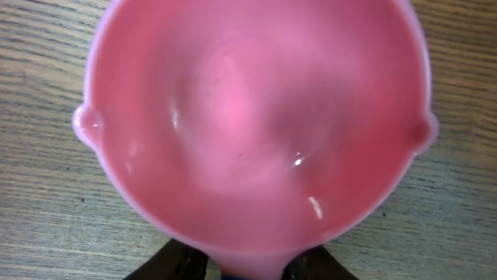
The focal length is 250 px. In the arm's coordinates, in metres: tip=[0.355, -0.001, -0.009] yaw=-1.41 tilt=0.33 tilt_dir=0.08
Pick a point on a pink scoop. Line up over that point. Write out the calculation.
Pink scoop: at (256, 123)
Going straight down, the gripper lands at: (246, 230)
Offset right in the image ≈ 0.003 m
Offset up in the image ≈ 0.040 m
Image right, in the arm's axes = (cos(yaw), sin(yaw)) = (cos(-1.41), sin(-1.41)) = (0.160, -0.987)
Image up, in the arm's axes = (-sin(yaw), cos(yaw)) = (0.987, 0.160)
Move = offset right × image right + offset up × image up = 0.003 × (0.160, -0.987) + 0.040 × (0.987, 0.160) = (0.040, 0.003) m
New position = tip + move = (0.355, -0.001) + (0.040, 0.003) = (0.395, 0.002) m
Distance to move = √(0.040² + 0.003²) = 0.040 m
Lined up before the move (within 0.02 m)? 0.040 ≥ 0.02, so no
